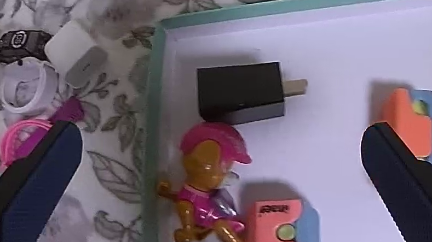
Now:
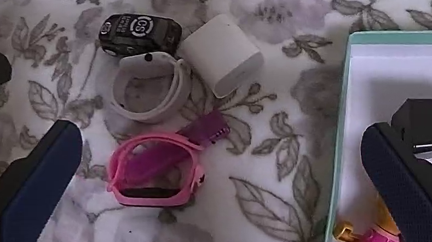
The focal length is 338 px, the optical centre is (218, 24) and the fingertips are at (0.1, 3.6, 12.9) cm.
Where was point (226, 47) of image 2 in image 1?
[71, 47]
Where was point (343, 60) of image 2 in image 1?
[158, 45]
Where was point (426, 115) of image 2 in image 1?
[215, 82]
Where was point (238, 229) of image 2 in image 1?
[97, 194]
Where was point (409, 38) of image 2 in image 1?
[219, 16]
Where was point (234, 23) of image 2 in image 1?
[81, 26]
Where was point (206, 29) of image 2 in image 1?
[58, 35]
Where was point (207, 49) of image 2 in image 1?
[58, 50]
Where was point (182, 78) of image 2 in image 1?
[46, 76]
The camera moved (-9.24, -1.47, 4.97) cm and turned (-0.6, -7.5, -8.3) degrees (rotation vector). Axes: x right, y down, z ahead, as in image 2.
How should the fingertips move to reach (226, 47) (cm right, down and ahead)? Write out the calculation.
Match in image 1: (71, 47)
Lens distortion: too large to triangulate
Depth by eye ≈ 22.5 cm
Right of the camera = (x - centre x) · depth / focal length = (226 - 218) · 22.5 / 338 = 0.5 cm
Down from the camera = (y - centre y) · depth / focal length = (47 - 24) · 22.5 / 338 = 1.5 cm
From the fingertips = (right, down, depth) - fingertips = (0.5, 1.5, 22.5) - (0.1, 3.6, 12.9) = (0.4, -2.1, 9.6) cm
Would the fingertips close on that exact spot? no
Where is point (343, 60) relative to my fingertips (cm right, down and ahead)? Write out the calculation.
Match in image 1: (158, 45)
Lens distortion: small
Corrected for the turn = (158, 45) rotated by (0.6, 7.5, 8.3) degrees = (201, 36)
Shift in x = 201 - 343 = -142 px
Pixels from centre = 201 - 218 = -17 px
Depth = (focal length · move right - pixels from centre · move ahead) / shift = (338 · (-9.24) - (-17) · 4.97) / (-142) = (-3123.12 - (-84.49)) / (-142) = -3038.63 / (-142) = 21.4 cm
Right of the camera ≈ 8.4 cm
Down from the camera ≈ 2.5 cm
From the fingertips = (right, down, depth) - fingertips = (8.4, 2.5, 21.4) - (0.1, 3.6, 12.9) = (8.3, -1.1, 8.5) cm
Would the fingertips close on that exact spot? no
